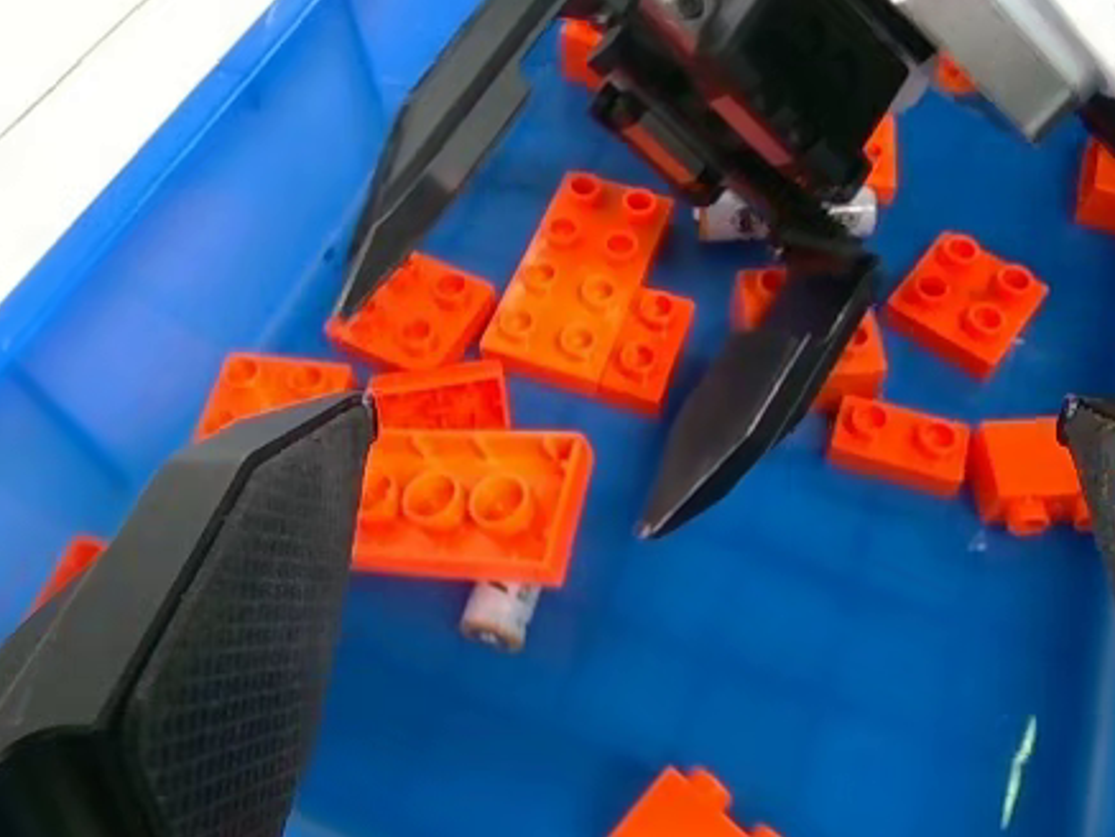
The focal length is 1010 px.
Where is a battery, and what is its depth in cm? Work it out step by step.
Pixel: (501, 608)
Opposite edges: (467, 601), (530, 622)
Span in the image = √((530 - 467)² + (622 - 601)²) = 66 px
Physical span ≈ 1.3 cm
Distance = focal length × physical span / span in the image = 1010 × 1.3 / 66 = 19.9 cm
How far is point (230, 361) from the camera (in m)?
0.225
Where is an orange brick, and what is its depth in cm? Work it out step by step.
Pixel: (460, 506)
Opposite edges: (468, 577), (478, 432)
Span in the image = √((478 - 468)² + (577 - 432)²) = 145 px
Physical span ≈ 3.0 cm
Distance = focal length × physical span / span in the image = 1010 × 3.0 / 145 = 20.9 cm
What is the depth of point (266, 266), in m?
0.237
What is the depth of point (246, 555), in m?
0.070
